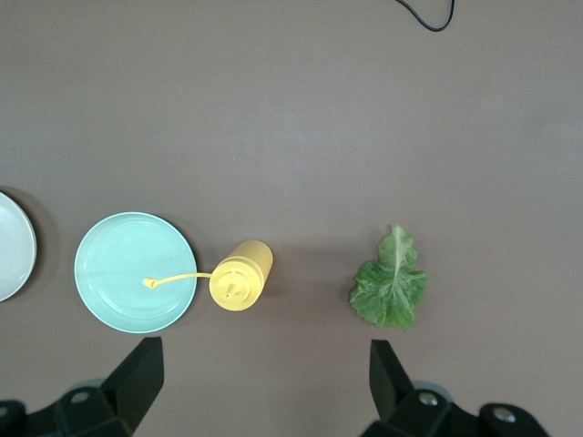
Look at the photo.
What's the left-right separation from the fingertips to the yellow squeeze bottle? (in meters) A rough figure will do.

0.05 metres to the left.

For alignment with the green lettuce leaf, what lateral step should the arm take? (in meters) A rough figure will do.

0.16 metres to the right.

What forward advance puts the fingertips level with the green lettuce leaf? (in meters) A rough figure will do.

About 0.39 metres.

